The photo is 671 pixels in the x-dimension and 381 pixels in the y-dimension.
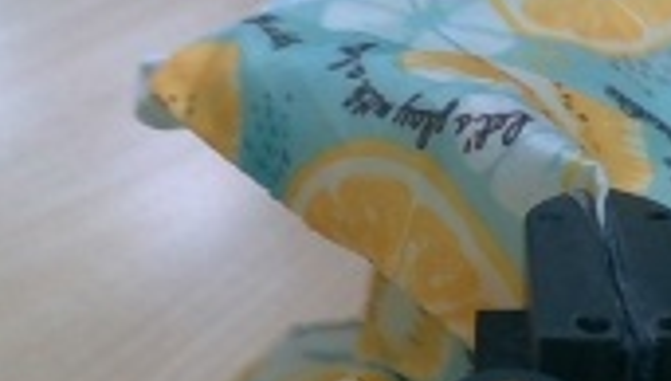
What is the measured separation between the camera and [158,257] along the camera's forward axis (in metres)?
0.369

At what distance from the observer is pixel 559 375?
3.05 inches

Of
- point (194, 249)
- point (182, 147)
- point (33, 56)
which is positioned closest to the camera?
point (194, 249)

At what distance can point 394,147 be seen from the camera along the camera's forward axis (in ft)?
0.479

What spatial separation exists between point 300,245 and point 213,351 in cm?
6.3

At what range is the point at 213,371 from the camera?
1.031ft

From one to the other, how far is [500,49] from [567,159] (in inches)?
2.32

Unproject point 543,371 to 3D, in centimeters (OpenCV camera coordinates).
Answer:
(2.0, 1.7, 7.8)

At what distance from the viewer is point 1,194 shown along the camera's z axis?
0.417 metres

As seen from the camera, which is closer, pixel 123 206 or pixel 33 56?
pixel 123 206

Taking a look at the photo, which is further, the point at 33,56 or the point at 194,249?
the point at 33,56

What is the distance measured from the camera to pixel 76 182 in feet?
1.375

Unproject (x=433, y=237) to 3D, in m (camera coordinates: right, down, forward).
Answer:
(0.017, 0.008, 0.142)

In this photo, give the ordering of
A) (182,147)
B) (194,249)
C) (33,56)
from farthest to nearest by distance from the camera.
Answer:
(33,56), (182,147), (194,249)

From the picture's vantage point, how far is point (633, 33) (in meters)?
0.177

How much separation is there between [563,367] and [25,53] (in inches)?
19.78

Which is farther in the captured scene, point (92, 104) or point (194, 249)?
point (92, 104)

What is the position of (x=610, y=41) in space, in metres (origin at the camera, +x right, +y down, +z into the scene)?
(0.058, -0.032, 0.175)

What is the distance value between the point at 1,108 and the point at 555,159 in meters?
0.412

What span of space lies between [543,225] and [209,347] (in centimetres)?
24.1

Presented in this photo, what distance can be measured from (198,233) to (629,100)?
249mm

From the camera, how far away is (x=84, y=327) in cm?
34.0

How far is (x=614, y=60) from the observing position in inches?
6.73
